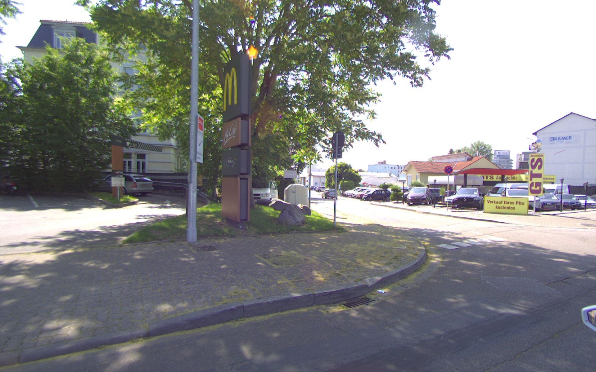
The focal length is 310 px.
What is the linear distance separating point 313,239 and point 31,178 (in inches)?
803

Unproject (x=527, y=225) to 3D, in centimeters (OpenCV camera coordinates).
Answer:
(1021, 161, 1371)

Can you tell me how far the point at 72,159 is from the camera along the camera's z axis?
17.8m

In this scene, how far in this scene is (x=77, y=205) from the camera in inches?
525

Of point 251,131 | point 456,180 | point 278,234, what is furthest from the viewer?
point 456,180

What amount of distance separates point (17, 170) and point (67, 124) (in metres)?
4.57

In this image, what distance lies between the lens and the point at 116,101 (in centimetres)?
1088

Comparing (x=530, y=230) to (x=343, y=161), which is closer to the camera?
(x=530, y=230)

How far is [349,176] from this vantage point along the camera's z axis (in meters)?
58.6

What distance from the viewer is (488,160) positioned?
57.2 meters

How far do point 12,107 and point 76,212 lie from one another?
1084cm

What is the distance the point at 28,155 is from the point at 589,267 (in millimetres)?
25966

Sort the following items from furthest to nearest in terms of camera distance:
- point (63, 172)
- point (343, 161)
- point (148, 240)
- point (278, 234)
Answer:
1. point (343, 161)
2. point (63, 172)
3. point (278, 234)
4. point (148, 240)

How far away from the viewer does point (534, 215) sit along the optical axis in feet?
58.3

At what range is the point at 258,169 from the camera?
1849cm

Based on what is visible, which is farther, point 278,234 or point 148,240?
point 278,234

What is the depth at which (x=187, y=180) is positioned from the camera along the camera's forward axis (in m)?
6.71

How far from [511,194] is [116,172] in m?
23.5

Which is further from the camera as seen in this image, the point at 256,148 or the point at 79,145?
the point at 79,145

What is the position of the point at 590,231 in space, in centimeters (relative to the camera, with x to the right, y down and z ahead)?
(1142, 164, 1204)

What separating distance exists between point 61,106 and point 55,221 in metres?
12.1

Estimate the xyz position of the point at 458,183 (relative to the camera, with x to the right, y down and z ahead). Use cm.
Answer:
(2374, -60, 4586)

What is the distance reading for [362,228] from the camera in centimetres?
980
